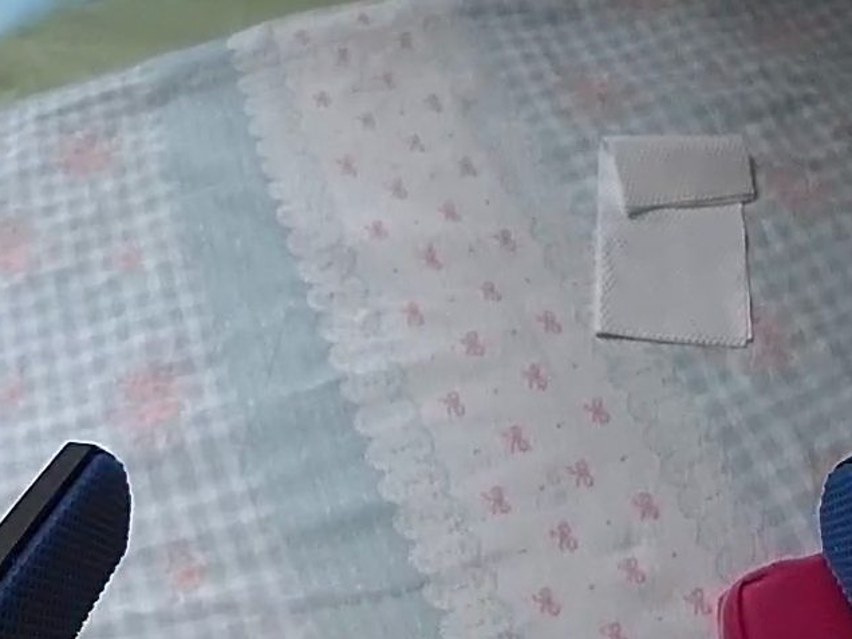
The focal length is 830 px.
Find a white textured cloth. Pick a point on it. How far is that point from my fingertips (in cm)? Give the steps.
Where the fingertips would meet: pixel (478, 434), depth ≈ 13.1 cm
White textured cloth: pixel (667, 194), depth ≈ 52.6 cm
Forward = object depth - fingertip depth = 52.6 - 13.1 = 39.5 cm
Right of the fingertips ≈ 12.2 cm
Down from the fingertips ≈ -5.0 cm
Straight-line distance = √(forward² + right² + down²) = √(39.5² + 12.2² + (-5.0)²) = 41.6 cm
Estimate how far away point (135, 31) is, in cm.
62.1
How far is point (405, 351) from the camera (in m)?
0.473
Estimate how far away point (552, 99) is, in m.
0.578
